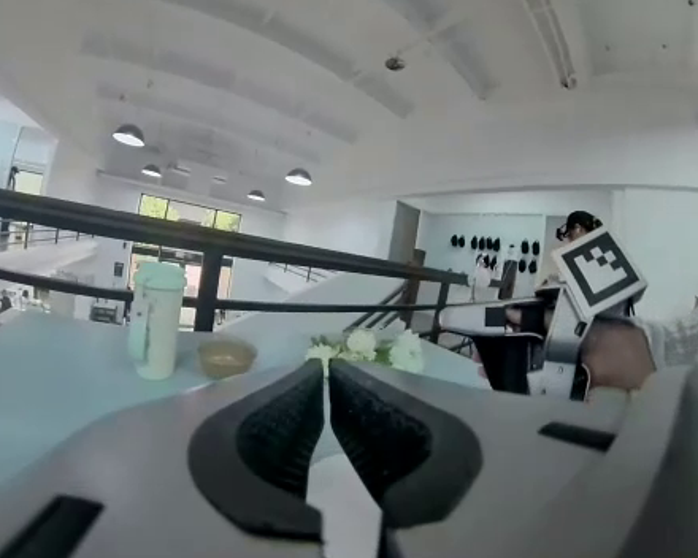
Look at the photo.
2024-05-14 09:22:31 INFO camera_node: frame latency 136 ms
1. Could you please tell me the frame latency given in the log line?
The logged frame latency is 136 ms.
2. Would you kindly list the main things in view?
Gripper jaws, bottle, bowl, white flowers, table, railing, hanging lamps, black-and-white marker, person
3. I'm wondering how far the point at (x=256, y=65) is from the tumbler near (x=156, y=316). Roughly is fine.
14 feet.
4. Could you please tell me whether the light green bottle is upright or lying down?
Upright
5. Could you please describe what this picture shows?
A wide-angle view from a gripper shows its dark jaws in front of a pale table with a light green bottle, a bowl and white flowers, inside a bright building with dark railings.
